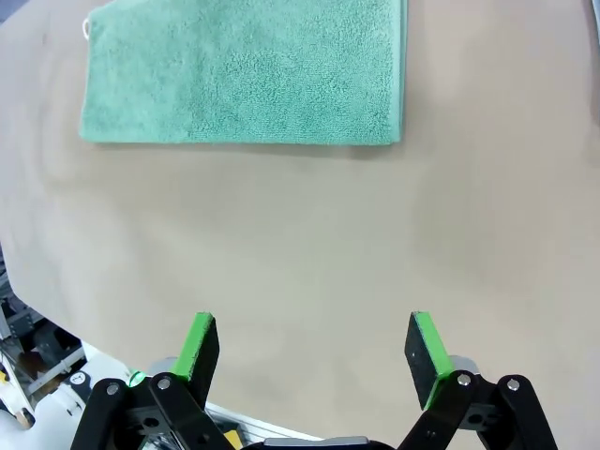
distance from camera to the spot at (x=563, y=55)? A rough figure will do. Spell it out.
eighteen centimetres
Range to the spot at (x=343, y=244)? A rough figure will do. Spell it out.
twenty-eight centimetres
Okay, how far behind the spot at (x=365, y=215) does the spot at (x=20, y=330) sit? A rough figure will do. Spell it out.
one hundred seven centimetres
